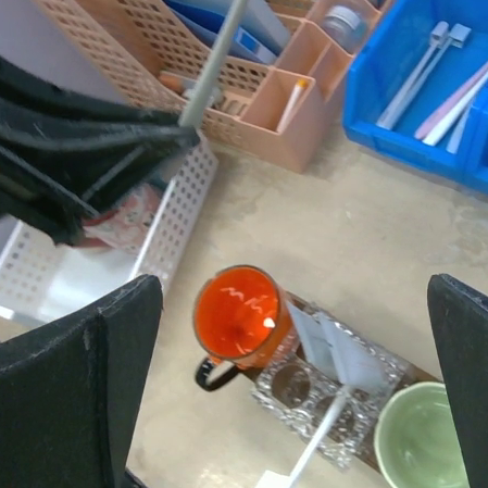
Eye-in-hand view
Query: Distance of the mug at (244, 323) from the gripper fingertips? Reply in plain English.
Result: The separation between the fingertips and the mug at (244, 323) measures 375 mm.
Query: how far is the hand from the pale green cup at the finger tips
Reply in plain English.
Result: The pale green cup is located 333 mm from the end effector's fingertips.
